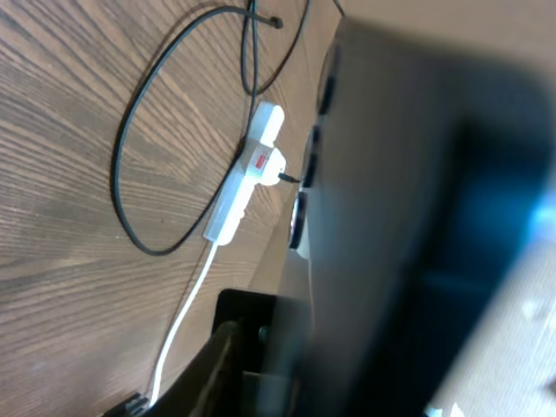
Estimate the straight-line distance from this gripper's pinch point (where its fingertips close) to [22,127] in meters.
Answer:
0.193

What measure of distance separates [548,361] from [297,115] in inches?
29.03

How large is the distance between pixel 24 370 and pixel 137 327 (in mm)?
155

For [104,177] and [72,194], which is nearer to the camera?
[72,194]

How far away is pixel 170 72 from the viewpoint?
304 millimetres

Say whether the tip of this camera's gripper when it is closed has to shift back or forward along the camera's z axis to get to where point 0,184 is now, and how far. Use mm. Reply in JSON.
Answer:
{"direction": "forward", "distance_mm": 110}

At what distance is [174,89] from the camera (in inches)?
12.54

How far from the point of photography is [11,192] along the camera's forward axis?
213 mm

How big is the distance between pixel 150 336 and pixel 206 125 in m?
0.281

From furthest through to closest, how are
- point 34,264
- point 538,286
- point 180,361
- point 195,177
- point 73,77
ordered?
point 538,286 > point 180,361 > point 195,177 > point 34,264 > point 73,77

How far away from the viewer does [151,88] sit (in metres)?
0.290

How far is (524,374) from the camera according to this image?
0.799 m

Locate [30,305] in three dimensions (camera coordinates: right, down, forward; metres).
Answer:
(-0.176, 0.069, 0.264)

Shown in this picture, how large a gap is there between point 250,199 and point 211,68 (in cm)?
31.9

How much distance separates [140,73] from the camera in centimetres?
27.2

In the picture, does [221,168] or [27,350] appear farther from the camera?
[221,168]

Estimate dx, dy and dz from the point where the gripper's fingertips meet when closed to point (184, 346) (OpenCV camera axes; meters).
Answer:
(-0.155, 0.200, 0.536)

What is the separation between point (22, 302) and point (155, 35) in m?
0.211

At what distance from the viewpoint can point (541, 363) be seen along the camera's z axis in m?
0.796

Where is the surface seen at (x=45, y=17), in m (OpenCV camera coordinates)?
(-0.120, -0.099, 0.191)

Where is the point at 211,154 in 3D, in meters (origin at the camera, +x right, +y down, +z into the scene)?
(-0.077, -0.062, 0.436)

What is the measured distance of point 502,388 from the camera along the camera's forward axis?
802 mm

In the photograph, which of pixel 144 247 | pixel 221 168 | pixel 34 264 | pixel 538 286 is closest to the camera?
pixel 34 264

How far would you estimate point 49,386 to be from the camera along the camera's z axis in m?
0.323

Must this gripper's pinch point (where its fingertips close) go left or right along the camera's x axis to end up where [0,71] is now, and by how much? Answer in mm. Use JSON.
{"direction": "left", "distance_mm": 134}

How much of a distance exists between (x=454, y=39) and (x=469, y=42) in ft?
0.085

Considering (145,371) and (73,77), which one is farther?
(145,371)
